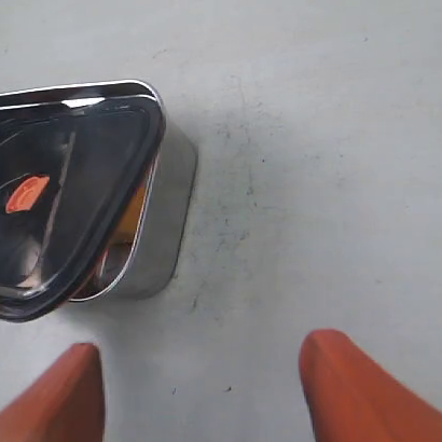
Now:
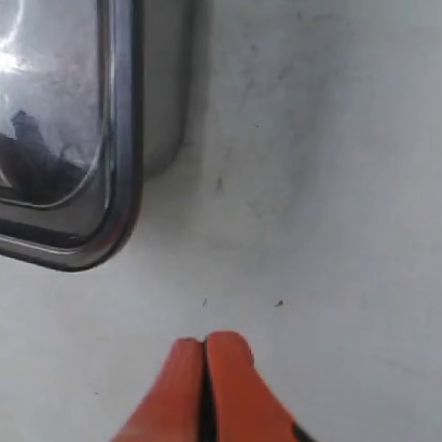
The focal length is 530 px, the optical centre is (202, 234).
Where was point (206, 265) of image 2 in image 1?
[179, 362]
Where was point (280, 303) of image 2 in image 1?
[229, 389]
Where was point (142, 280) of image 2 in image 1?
[128, 375]
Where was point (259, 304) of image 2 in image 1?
[215, 389]
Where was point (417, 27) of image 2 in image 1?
[321, 218]
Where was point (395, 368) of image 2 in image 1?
[305, 432]
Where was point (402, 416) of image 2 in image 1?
out of view
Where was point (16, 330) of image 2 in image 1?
hidden
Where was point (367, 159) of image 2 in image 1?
[291, 290]
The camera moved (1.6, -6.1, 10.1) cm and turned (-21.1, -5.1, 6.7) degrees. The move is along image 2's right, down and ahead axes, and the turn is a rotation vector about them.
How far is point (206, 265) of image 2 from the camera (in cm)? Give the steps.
Match in image 1: (179, 362)
Lens distortion: small
With the camera's turn undone = (179, 362) rotated by (21.1, 5.1, -6.7) degrees = (230, 163)
Shift in y = 163 - 265 = -102 px
Pixels from centre = 163 - 234 = -71 px
Depth = (focal length × move down - pixels from centre × move ahead) / shift = (530 × (-6.1) - (-71) × 10.1) / (-102) = (-3233 - (-717.1)) / (-102) = -2515.9 / (-102) = 24.7 cm
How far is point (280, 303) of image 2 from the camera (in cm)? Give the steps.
Match in image 1: (229, 389)
Lens distortion: small
With the camera's turn undone = (229, 389) rotated by (21.1, 5.1, -6.7) degrees = (281, 183)
Shift in y = 183 - 303 = -120 px
Pixels from centre = 183 - 234 = -51 px
Depth = (focal length × move down - pixels from centre × move ahead) / shift = (530 × (-6.1) - (-51) × 10.1) / (-120) = (-3233 - (-515.1)) / (-120) = -2717.9 / (-120) = 22.6 cm
